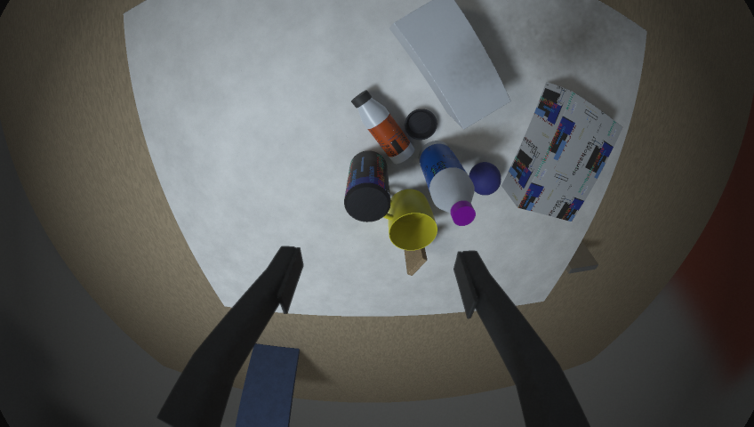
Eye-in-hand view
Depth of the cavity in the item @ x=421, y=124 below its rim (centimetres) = 1.0
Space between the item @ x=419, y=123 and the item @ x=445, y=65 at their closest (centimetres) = 2.1
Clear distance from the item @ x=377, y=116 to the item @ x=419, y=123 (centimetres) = 0.5
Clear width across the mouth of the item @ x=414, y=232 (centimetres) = 8.2
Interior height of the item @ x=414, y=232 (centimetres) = 7.8
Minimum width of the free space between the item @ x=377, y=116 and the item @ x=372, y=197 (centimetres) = 1.2
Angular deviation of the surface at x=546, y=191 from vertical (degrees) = 90
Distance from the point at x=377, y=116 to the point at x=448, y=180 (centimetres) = 14.0
